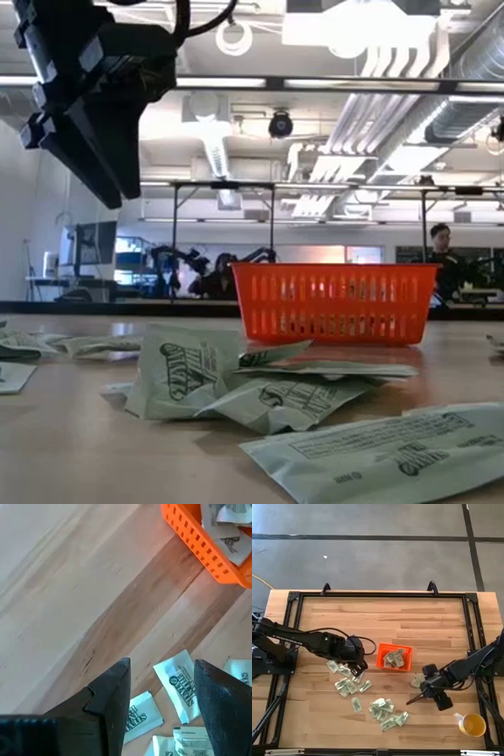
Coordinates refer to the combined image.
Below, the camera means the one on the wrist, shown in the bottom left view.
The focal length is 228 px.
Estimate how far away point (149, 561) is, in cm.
21.7
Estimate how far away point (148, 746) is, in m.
0.21
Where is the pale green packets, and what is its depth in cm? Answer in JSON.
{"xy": [180, 687], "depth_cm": 21.2}
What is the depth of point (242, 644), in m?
0.22
